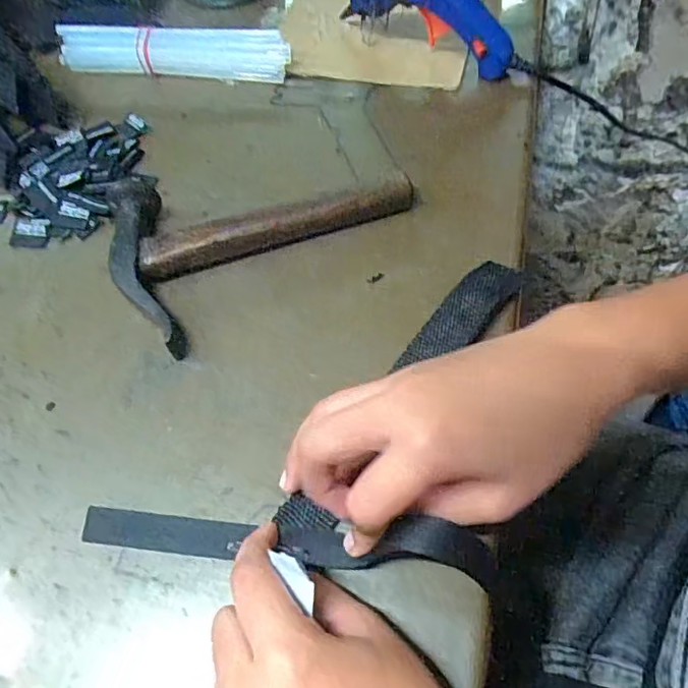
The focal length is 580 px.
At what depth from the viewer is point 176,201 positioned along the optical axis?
0.394 meters

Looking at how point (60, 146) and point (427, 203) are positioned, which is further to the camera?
point (60, 146)

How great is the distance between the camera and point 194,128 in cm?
43.3

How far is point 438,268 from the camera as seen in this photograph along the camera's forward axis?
0.344m

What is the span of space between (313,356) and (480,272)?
0.344 feet

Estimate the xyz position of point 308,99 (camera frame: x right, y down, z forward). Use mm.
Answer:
(-26, -185, 434)

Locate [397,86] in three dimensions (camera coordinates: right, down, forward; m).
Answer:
(0.040, -0.192, 0.430)

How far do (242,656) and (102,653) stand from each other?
96mm

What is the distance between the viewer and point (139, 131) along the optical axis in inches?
16.93

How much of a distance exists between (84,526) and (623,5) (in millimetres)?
490

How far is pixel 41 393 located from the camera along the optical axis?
1.051 feet

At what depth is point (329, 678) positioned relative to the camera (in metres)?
0.184

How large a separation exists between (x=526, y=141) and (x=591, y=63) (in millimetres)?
149

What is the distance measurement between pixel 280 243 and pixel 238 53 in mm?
193

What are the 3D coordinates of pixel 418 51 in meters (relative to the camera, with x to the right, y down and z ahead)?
(0.060, -0.234, 0.461)

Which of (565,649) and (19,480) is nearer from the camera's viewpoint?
(19,480)

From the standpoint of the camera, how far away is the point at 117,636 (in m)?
0.253

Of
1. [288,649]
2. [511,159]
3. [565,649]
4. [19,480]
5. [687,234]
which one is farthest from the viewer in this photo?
[687,234]

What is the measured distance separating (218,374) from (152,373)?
1.49 inches

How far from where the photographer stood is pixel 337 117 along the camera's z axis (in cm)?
42.0

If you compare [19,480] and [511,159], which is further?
[511,159]

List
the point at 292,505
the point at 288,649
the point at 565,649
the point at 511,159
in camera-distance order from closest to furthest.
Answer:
the point at 288,649
the point at 292,505
the point at 565,649
the point at 511,159

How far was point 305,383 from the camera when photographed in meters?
0.307
